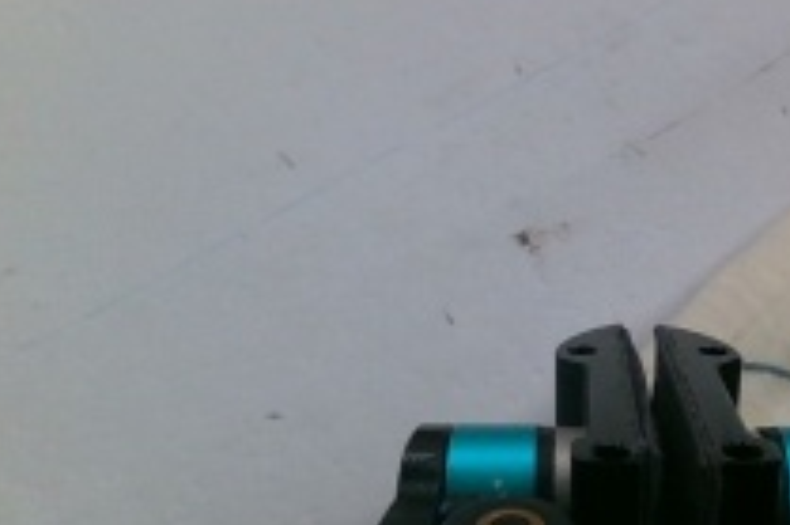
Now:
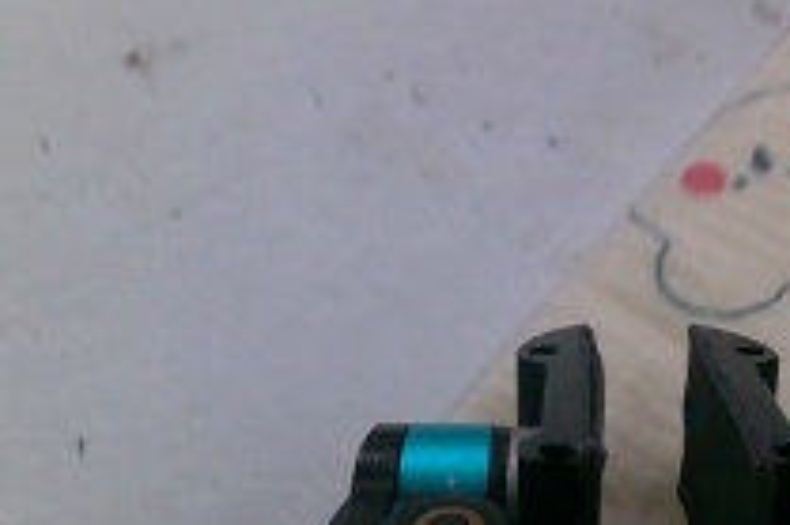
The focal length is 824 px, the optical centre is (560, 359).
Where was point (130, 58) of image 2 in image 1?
[519, 236]
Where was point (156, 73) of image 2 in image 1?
[545, 256]
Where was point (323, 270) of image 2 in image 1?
hidden
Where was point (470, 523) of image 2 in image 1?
on the gripper
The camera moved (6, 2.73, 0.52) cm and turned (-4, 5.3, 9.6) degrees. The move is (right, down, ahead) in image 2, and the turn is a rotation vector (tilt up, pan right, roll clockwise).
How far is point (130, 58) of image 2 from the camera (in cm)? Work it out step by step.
In image 1: (519, 236)
Lens distortion: small
Corrected for the turn = (519, 236) rotated by (4, -5.3, -9.6) degrees = (416, 190)
Disparity in x = 416 - 130 = 286 px
Pixels from centre = 416 - 560 = -144 px
Depth = (focal length * move right - pixels from centre * move ahead) / disparity = (824 * 6 - (-144) * 0.52) / 286 = (4944 - (-74.88)) / 286 = 5018.88 / 286 = 17.5 cm
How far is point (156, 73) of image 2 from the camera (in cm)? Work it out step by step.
In image 1: (545, 256)
Lens distortion: small
Corrected for the turn = (545, 256) rotated by (4, -5.3, -9.6) degrees = (446, 207)
Disparity in x = 446 - 156 = 290 px
Pixels from centre = 446 - 560 = -114 px
Depth = (focal length * move right - pixels from centre * move ahead) / disparity = (824 * 6 - (-114) * 0.52) / 290 = (4944 - (-59.28)) / 290 = 5003.28 / 290 = 17.3 cm
